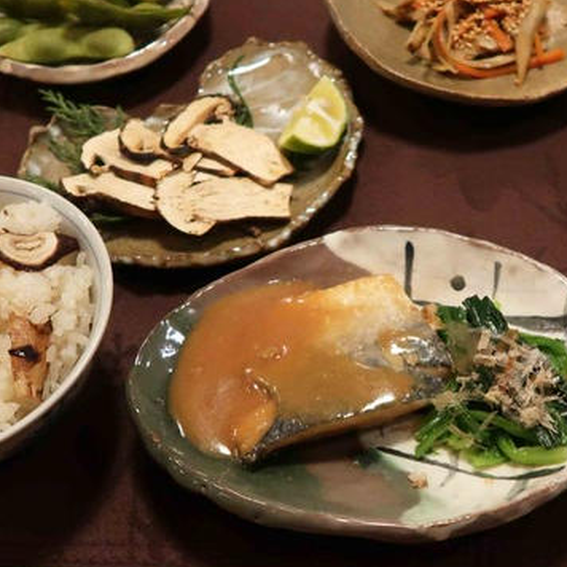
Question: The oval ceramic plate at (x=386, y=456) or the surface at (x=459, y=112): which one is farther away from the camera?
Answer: surface at (x=459, y=112)

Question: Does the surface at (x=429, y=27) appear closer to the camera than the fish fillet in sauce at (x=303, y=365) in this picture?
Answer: No

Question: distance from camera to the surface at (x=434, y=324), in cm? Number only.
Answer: 60.5

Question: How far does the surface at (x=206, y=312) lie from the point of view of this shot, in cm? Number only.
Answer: 60.4

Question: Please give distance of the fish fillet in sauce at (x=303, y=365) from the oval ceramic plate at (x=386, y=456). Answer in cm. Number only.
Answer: 5.3

